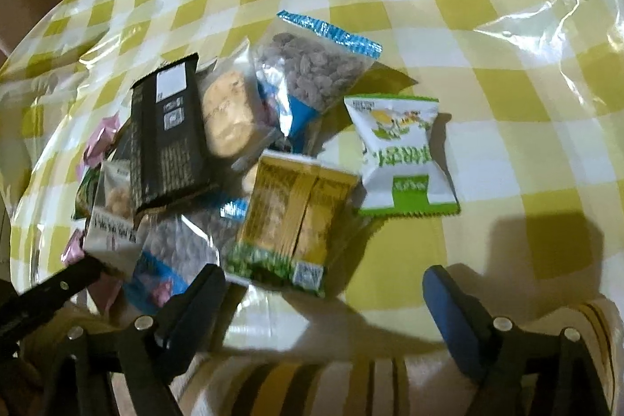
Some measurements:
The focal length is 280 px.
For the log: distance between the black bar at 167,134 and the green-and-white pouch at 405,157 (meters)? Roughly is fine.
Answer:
around 0.14 meters
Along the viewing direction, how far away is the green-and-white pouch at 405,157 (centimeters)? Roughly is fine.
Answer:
around 13 centimeters
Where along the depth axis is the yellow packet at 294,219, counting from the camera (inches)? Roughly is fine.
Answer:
around 5 inches
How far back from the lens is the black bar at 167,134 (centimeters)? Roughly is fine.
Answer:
around 15 centimeters
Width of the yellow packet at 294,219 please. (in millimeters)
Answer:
around 44 millimeters
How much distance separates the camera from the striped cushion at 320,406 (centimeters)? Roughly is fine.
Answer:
around 8 centimeters
